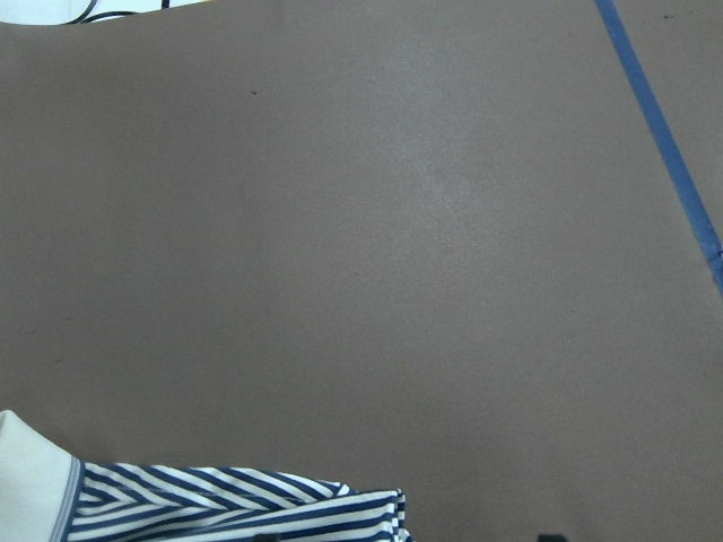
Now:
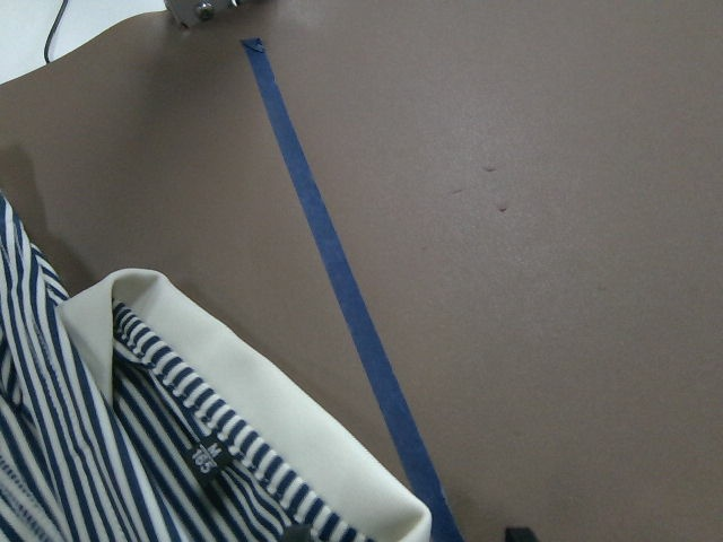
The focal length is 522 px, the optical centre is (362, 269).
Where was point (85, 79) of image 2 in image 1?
out of view
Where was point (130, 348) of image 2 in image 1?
out of view
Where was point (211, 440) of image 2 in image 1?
out of view
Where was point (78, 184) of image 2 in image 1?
out of view
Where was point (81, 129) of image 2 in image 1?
out of view
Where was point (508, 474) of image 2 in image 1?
out of view
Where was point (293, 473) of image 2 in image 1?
out of view
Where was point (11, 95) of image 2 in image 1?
out of view
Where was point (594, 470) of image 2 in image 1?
out of view
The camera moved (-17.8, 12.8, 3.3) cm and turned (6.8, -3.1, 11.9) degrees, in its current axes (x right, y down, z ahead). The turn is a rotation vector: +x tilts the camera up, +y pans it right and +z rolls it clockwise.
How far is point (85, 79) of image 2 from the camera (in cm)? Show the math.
In image 1: out of view, so can't triangulate
Depth: about 30.8 cm
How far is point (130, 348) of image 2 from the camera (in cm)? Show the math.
In image 1: out of view, so can't triangulate
Depth: about 20.6 cm
